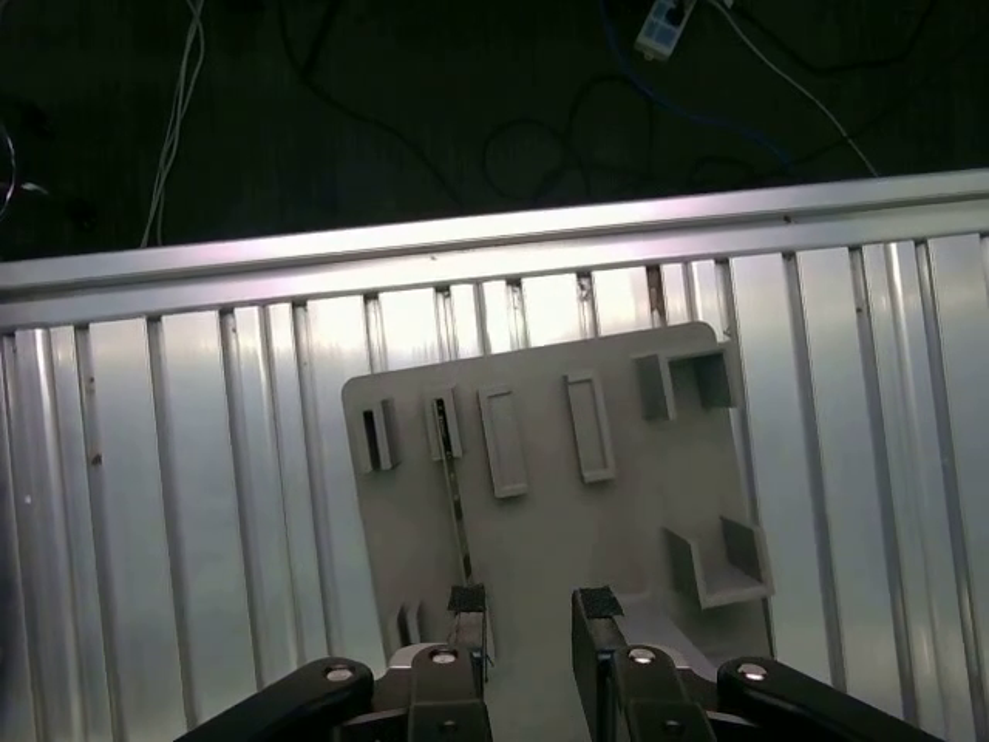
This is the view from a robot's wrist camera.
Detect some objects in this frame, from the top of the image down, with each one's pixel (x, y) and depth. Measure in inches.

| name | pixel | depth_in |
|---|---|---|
| black cable | [869, 64] | 48.7 |
| black cable | [935, 68] | 49.0 |
| black cable | [302, 70] | 46.6 |
| white cable | [186, 84] | 46.4 |
| black cable | [711, 164] | 47.5 |
| gray plastic fixture board | [532, 476] | 13.1 |

